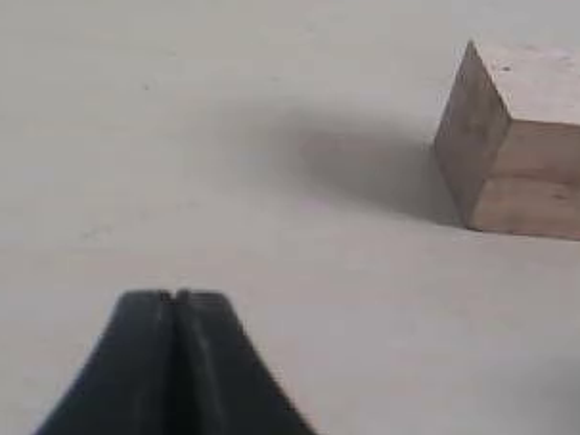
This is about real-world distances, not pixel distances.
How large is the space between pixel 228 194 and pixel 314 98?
0.297 feet

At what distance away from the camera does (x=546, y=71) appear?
15.63 inches

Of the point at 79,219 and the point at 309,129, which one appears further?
the point at 309,129

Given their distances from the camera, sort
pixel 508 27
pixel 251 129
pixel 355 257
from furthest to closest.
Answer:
pixel 508 27, pixel 251 129, pixel 355 257

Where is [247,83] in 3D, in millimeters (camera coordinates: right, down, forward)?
(-21, -67, 470)

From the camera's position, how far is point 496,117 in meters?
0.383

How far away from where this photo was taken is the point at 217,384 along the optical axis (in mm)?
93

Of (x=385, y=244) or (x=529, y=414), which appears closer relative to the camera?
(x=529, y=414)

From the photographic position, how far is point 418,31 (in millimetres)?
537

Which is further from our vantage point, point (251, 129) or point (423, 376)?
point (251, 129)

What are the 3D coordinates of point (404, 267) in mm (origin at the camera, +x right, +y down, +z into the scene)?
(45, 19, 386)

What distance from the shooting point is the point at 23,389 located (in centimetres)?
31.2

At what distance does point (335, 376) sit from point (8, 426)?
11.2cm

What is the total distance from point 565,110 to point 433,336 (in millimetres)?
102

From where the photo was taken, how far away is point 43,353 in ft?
1.064

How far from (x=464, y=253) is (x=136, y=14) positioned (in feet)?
0.741

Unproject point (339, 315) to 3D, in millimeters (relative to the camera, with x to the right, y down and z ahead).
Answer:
(18, 36, 361)

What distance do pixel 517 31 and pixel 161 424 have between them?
503 millimetres

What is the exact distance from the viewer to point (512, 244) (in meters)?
0.408

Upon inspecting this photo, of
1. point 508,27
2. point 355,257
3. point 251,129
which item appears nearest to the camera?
point 355,257

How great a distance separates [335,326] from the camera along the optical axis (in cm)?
35.7

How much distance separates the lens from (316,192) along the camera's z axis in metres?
0.412

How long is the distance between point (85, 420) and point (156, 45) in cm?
41.7
